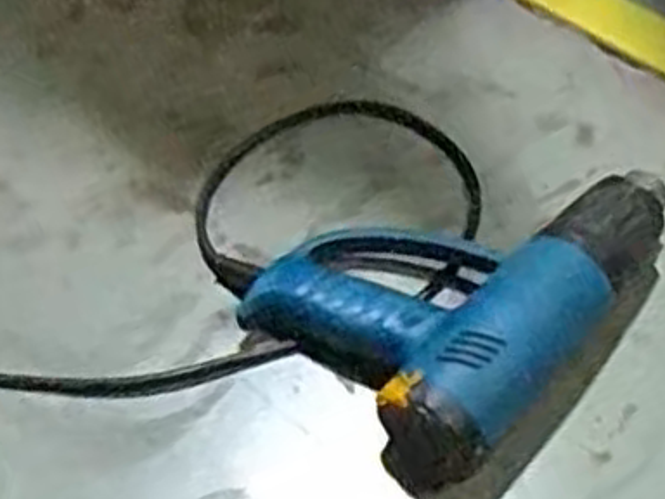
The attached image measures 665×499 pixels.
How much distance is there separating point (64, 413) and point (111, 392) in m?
0.03

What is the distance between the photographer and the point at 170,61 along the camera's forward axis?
2.800 ft

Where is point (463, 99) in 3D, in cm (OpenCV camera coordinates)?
(9.3, -10.6, 81.0)

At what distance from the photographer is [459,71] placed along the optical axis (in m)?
0.83

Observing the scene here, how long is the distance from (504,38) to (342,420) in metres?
0.33

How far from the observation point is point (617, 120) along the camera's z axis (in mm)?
785

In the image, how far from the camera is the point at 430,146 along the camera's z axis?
781 millimetres

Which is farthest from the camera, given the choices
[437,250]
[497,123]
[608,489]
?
[497,123]

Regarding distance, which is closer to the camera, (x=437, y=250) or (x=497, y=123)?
(x=437, y=250)

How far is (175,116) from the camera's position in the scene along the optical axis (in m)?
0.82

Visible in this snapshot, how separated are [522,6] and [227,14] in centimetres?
22.4

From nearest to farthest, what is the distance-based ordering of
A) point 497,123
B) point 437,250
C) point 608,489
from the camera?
point 608,489
point 437,250
point 497,123

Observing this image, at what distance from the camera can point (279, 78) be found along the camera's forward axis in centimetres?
83.2

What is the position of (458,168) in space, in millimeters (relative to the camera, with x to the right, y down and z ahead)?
(86, -55, 775)

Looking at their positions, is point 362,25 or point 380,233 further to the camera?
point 362,25

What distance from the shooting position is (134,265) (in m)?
0.74

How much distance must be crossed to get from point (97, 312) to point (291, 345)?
127 mm

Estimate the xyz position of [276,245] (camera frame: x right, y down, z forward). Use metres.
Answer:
(-0.037, -0.003, 0.752)

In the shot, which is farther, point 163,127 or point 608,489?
point 163,127

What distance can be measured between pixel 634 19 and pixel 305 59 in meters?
0.25

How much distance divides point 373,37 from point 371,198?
0.15 metres

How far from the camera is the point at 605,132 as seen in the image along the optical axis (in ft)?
2.56

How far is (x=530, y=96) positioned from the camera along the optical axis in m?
0.81
